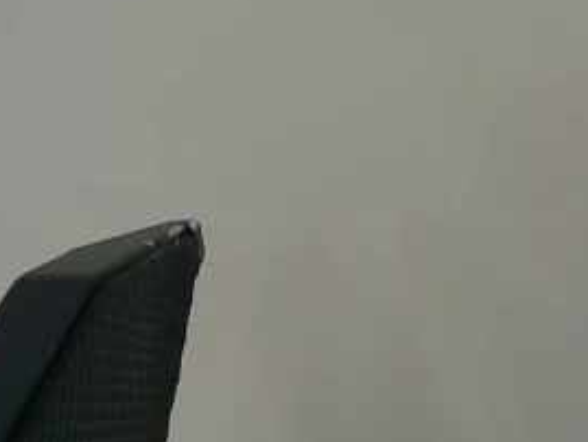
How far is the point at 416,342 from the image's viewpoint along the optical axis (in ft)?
0.492

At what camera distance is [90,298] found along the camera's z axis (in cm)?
7.5

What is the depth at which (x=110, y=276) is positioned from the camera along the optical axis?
80 millimetres

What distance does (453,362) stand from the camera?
0.481 feet

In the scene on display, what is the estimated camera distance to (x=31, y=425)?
0.065 metres
